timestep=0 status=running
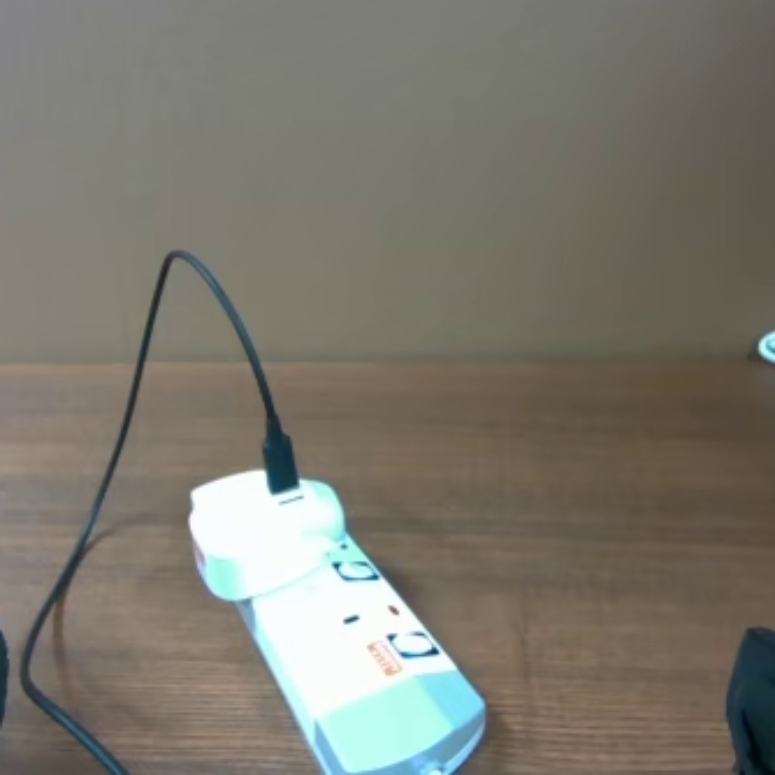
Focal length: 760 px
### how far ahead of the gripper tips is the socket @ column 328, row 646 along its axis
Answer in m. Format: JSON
{"estimate_m": 0.167}

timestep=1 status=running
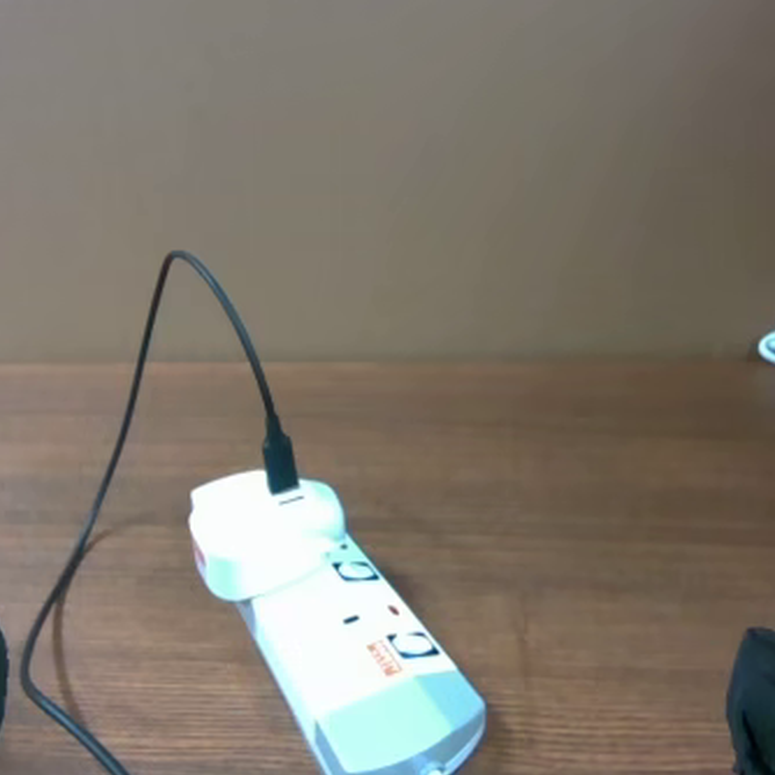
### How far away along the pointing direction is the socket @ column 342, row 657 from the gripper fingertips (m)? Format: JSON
{"estimate_m": 0.161}

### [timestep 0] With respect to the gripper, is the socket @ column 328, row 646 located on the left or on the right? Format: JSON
{"estimate": "left"}

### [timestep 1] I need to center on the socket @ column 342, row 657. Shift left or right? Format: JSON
{"estimate": "left"}

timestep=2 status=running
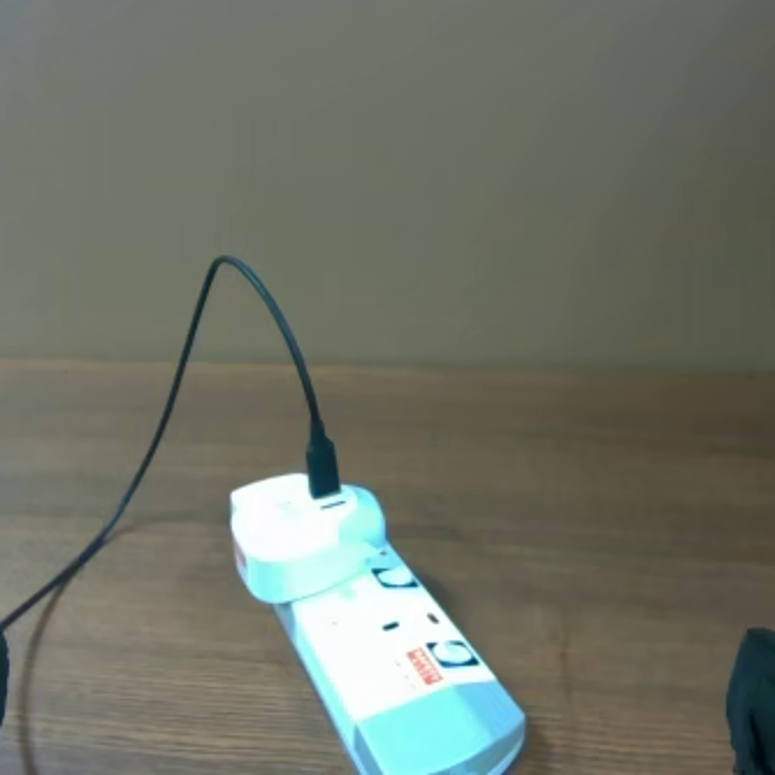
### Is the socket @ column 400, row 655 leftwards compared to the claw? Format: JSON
{"estimate": false}

